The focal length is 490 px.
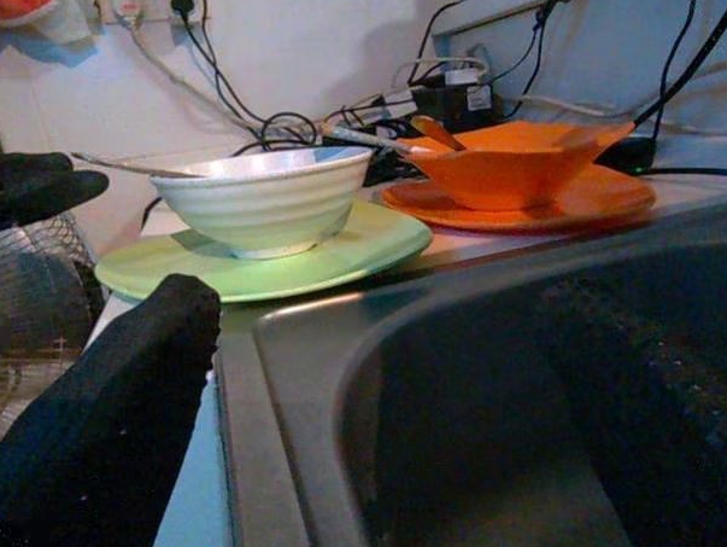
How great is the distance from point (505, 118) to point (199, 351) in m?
0.729

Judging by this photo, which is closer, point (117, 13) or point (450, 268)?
point (450, 268)

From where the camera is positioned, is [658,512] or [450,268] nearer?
[658,512]

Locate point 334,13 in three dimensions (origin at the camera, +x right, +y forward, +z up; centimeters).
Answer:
(-5.1, 82.8, 45.0)

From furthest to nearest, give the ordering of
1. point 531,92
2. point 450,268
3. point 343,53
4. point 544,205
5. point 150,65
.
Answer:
point 343,53 → point 150,65 → point 531,92 → point 544,205 → point 450,268

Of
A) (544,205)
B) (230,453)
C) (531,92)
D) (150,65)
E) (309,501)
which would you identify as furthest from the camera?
(150,65)

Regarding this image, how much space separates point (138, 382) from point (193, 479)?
10.7 cm

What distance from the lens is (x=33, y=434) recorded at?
2.36 inches

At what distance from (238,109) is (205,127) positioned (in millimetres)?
64

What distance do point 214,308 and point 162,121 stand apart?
805mm

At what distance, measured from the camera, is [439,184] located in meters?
0.412

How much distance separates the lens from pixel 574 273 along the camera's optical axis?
0.303 m

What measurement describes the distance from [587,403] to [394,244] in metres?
0.253

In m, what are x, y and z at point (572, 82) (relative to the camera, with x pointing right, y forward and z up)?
(0.258, 0.596, 0.236)

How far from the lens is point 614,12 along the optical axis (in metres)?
0.516

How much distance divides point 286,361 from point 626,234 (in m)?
0.254

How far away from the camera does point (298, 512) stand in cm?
14.0

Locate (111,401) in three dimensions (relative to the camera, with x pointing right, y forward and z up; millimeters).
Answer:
(-34, 65, -17)

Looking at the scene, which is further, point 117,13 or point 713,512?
point 117,13

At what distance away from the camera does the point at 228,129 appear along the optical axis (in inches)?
32.82

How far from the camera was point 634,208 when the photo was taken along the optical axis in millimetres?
351

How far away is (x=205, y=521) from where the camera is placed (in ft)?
0.469

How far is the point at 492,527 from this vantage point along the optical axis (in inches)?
12.09
